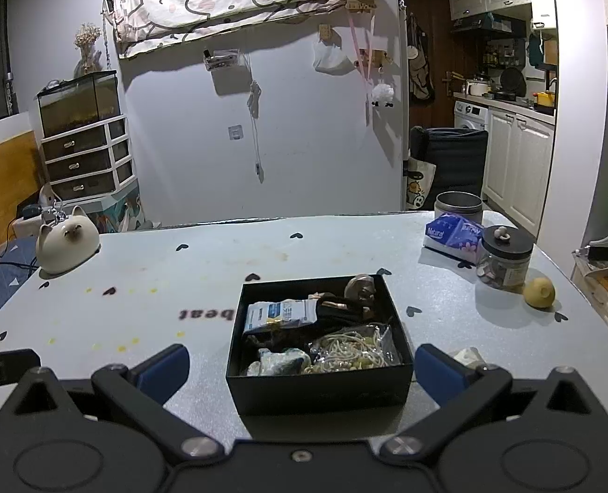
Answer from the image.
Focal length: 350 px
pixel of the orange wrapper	not in the image
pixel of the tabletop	x=213, y=273
